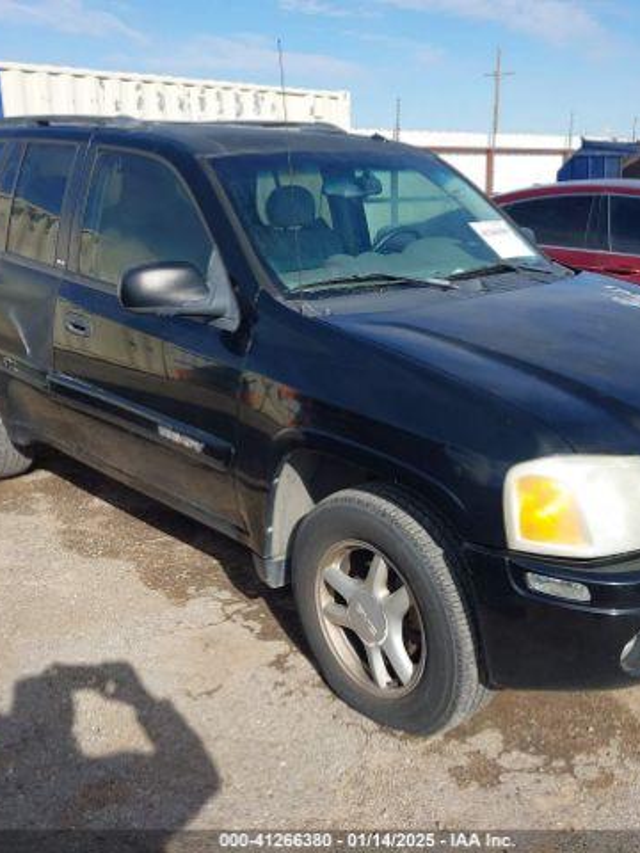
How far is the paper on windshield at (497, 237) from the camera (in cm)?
390.3
